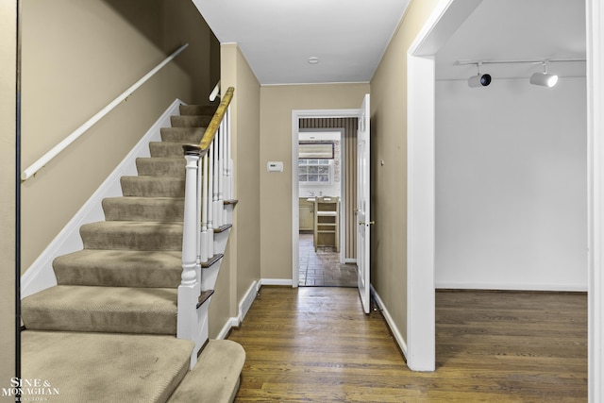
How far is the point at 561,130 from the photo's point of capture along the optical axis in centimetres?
345

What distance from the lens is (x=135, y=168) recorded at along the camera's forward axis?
115 inches

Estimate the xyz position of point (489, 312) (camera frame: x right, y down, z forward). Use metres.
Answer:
(1.73, 1.03, 2.93)

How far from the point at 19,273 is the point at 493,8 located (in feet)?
9.17

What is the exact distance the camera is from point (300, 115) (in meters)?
3.71

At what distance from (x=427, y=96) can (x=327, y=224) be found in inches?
169

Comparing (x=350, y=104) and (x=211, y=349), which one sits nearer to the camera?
(x=211, y=349)

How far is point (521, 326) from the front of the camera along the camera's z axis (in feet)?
8.65

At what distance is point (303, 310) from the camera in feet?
9.74

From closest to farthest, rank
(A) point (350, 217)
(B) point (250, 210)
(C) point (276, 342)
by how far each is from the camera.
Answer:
(C) point (276, 342) < (B) point (250, 210) < (A) point (350, 217)

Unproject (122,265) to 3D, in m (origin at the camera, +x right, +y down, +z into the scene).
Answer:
(-1.11, 0.40, 1.95)

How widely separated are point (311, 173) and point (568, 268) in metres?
5.78

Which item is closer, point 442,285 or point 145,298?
point 145,298

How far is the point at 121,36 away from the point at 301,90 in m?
1.83

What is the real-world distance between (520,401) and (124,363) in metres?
2.02

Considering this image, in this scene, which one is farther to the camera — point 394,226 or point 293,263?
point 293,263

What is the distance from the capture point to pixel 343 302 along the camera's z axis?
3182mm

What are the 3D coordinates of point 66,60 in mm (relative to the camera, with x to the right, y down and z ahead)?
(-1623, -969, 2180)

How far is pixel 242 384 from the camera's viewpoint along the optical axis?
183cm

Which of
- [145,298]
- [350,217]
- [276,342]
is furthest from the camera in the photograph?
[350,217]

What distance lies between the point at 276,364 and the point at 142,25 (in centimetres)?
322

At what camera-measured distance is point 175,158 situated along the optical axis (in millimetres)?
3012

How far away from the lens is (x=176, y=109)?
3.66 metres
